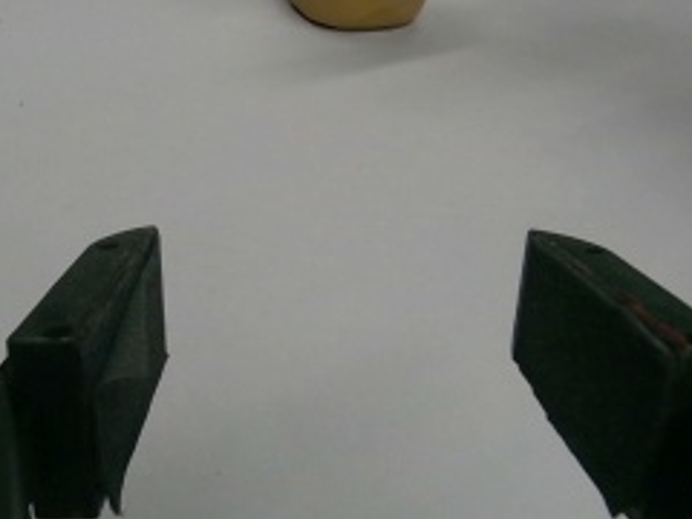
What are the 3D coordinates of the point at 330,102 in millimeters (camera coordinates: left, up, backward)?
(8, 76, -303)

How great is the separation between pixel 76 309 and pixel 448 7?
392mm

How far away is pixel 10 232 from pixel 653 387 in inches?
7.84

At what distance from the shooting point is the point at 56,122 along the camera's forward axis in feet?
0.810

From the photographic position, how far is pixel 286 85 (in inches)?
12.02

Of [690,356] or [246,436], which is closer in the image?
[690,356]

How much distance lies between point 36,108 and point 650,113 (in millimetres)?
323

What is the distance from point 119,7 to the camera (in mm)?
321

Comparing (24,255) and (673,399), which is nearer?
(673,399)

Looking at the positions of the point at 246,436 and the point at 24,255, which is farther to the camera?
the point at 24,255

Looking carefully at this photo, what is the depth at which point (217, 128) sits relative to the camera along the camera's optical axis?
26.9 cm

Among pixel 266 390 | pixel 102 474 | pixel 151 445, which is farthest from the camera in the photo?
pixel 266 390

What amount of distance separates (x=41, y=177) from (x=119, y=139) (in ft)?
0.122

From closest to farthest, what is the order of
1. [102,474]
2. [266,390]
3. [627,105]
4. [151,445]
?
[102,474] → [151,445] → [266,390] → [627,105]

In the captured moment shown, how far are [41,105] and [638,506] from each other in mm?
257

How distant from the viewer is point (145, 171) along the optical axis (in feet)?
0.786

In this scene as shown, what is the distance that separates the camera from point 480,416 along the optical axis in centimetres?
20.1

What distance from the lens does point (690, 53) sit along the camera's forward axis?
1.448ft

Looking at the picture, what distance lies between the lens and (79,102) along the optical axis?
259mm

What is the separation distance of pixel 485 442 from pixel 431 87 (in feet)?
0.660

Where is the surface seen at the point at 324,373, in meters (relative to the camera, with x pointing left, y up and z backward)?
(0.007, -0.036, -0.197)

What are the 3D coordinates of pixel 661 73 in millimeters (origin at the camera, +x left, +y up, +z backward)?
(-196, 117, -410)

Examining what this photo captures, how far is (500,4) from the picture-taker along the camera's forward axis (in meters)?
0.431
